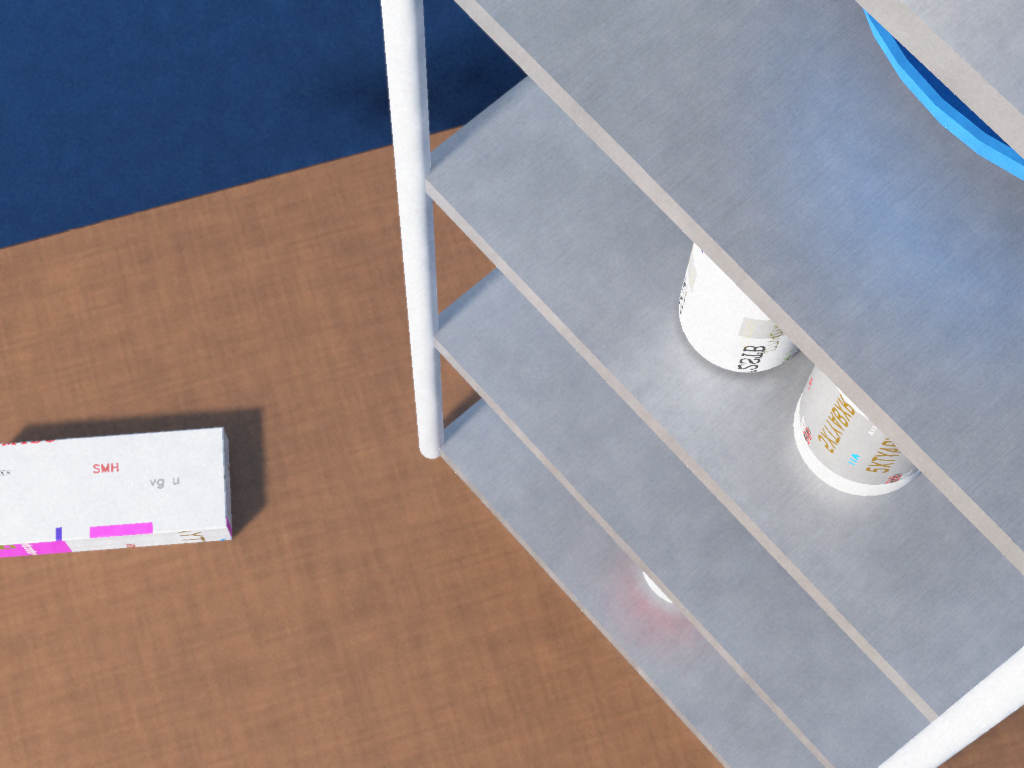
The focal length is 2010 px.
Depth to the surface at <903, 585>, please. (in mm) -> 774
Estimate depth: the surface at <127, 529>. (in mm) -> 1139
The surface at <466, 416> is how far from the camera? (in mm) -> 1179
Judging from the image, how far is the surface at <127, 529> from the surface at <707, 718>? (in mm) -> 344
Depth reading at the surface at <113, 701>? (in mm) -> 1133
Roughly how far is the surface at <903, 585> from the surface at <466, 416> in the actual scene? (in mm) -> 446
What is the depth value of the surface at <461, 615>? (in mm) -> 1153
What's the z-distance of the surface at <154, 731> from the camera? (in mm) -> 1128
